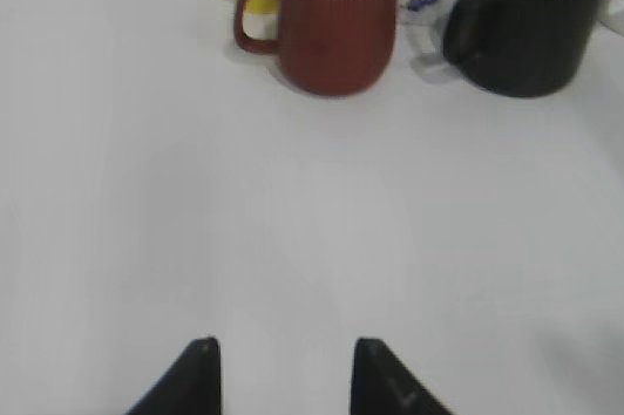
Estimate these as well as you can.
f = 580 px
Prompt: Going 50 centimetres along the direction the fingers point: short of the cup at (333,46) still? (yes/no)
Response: No.

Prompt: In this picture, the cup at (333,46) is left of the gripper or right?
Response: right

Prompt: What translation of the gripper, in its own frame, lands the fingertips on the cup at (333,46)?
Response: Right 3.8 centimetres, up 4.5 centimetres, forward 31.6 centimetres.

